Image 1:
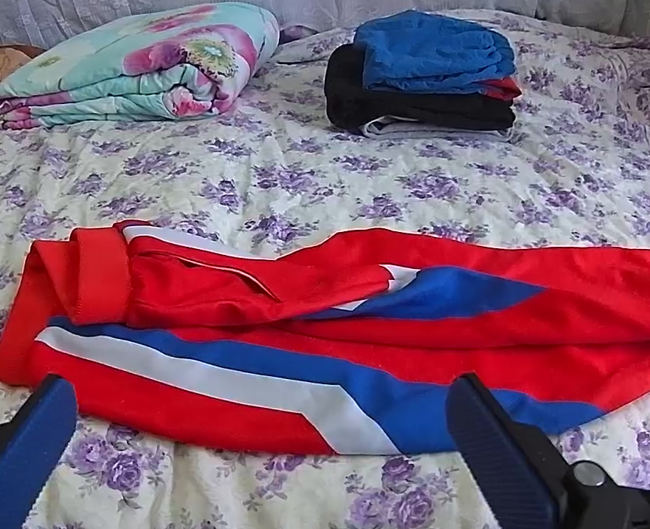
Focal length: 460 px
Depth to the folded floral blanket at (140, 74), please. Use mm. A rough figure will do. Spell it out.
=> Five hundred eighty-one millimetres
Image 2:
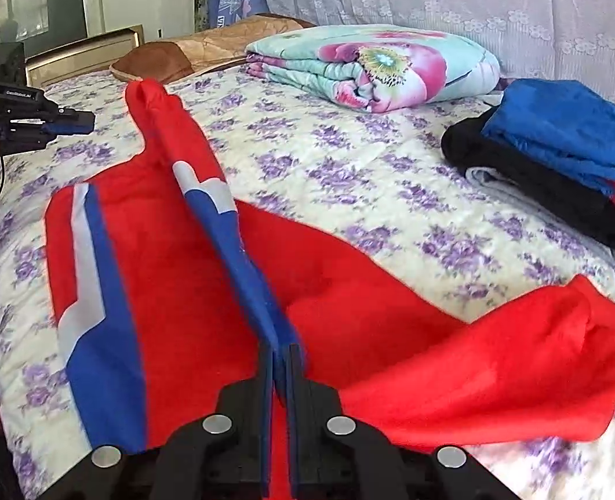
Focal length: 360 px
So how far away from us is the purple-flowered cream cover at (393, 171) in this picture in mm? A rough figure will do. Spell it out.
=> Four hundred thirteen millimetres
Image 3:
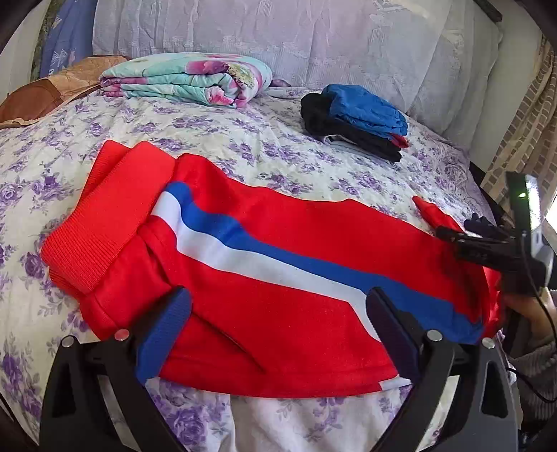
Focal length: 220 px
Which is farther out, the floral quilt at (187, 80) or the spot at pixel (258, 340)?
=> The floral quilt at (187, 80)
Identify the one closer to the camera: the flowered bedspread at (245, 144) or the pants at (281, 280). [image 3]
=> The pants
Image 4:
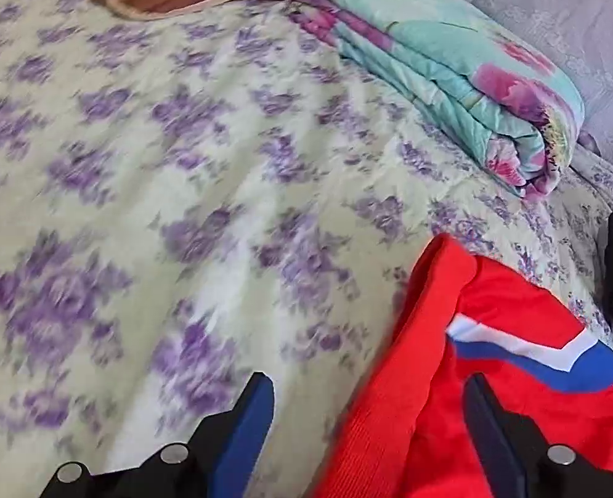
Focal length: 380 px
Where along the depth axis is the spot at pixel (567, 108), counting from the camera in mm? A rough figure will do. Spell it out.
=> Four hundred thirty-nine millimetres
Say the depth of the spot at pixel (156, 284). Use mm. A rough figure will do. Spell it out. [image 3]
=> Eighty-nine millimetres
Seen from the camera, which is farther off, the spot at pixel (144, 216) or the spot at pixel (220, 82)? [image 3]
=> The spot at pixel (220, 82)
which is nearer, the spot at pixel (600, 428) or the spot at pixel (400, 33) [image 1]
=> The spot at pixel (600, 428)
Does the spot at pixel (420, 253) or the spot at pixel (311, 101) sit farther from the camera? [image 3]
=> The spot at pixel (311, 101)
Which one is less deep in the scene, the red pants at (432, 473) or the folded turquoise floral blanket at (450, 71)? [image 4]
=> The red pants
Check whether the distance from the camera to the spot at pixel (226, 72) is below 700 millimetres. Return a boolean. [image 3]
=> True
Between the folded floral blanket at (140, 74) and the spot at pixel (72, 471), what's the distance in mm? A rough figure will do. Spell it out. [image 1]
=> Five hundred sixty-eight millimetres
